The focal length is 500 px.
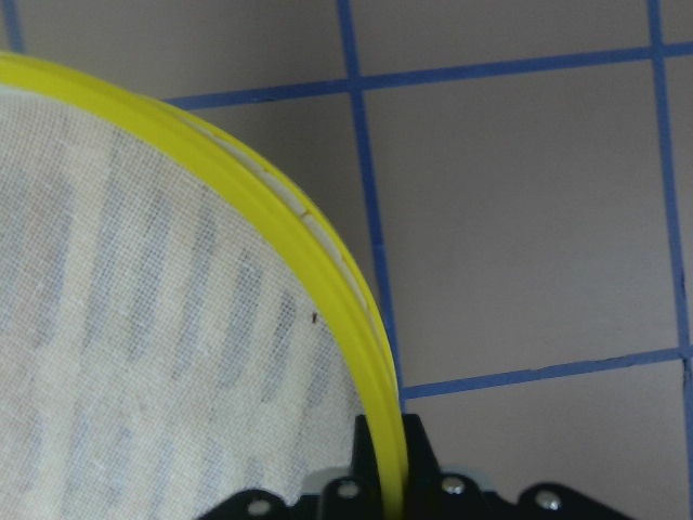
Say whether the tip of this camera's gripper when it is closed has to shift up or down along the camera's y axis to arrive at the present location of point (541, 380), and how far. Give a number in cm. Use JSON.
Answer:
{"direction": "down", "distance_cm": 3.9}

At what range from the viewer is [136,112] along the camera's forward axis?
4.00 inches

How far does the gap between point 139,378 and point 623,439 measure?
0.40 metres

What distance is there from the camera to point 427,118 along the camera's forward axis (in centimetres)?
37.9

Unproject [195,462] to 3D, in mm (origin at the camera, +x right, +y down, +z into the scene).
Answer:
(-48, 63, 152)

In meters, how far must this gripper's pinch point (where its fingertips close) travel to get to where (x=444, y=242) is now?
0.25

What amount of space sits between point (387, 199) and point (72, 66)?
25.0cm

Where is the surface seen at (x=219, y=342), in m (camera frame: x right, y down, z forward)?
(-0.039, 0.025, 0.145)

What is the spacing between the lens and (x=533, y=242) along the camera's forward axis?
0.39 metres

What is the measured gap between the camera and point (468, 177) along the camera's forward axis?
384 mm

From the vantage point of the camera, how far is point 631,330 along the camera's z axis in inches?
15.76

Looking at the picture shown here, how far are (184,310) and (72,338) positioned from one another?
3.6cm

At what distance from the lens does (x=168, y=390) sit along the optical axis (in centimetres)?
14.9

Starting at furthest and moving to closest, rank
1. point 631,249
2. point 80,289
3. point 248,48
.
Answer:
1. point 631,249
2. point 248,48
3. point 80,289

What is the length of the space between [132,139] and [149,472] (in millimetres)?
100

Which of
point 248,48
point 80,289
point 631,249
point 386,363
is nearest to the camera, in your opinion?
point 386,363

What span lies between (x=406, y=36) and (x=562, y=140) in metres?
0.14

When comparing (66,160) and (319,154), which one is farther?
(319,154)

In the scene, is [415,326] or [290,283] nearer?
[290,283]

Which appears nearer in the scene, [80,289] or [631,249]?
[80,289]

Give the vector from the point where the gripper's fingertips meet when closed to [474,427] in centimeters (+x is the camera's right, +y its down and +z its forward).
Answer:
(8.6, 7.6, 24.0)

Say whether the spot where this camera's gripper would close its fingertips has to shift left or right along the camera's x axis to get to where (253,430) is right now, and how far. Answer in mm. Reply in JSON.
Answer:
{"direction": "left", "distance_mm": 40}

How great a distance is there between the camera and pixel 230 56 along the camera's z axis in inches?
14.49

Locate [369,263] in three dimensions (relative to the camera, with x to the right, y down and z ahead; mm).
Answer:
(13, 5, 385)

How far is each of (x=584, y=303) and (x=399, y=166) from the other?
0.18m

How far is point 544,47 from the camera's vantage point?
14.97 inches

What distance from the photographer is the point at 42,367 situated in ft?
0.49
